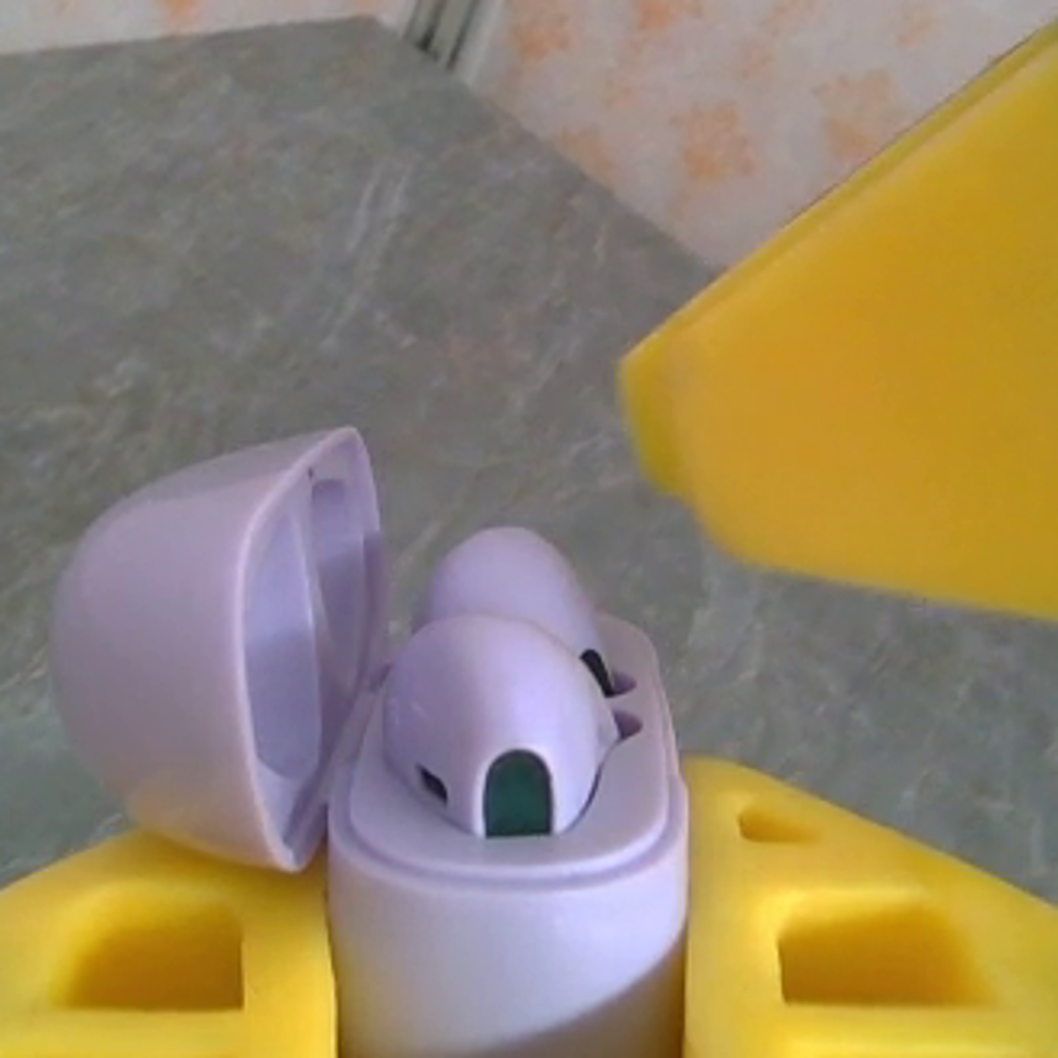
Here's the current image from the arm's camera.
For the purple earbud at [500, 731], the width is 1.3 cm.
The scene depth at the purple earbud at [500, 731] is 6.6 cm.
